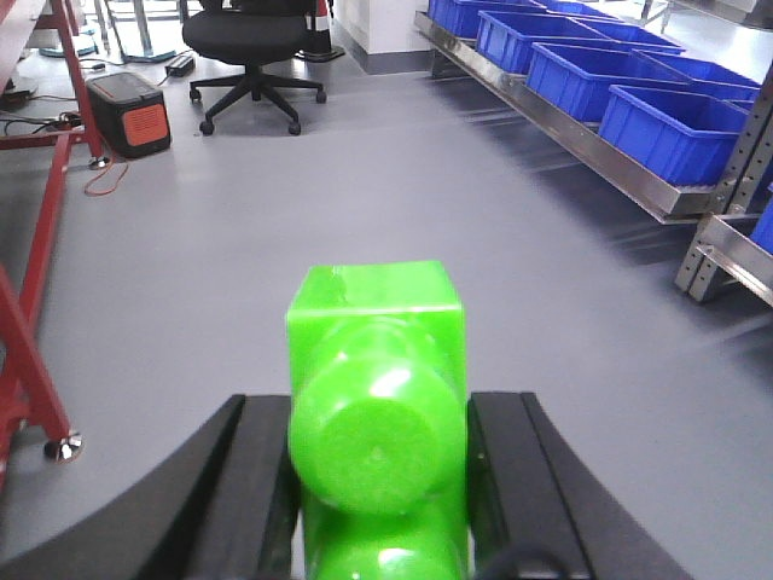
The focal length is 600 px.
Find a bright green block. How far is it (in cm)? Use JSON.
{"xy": [376, 351], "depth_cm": 9.5}
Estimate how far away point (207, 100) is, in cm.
273.2
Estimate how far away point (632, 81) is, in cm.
191.1
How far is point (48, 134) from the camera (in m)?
2.149
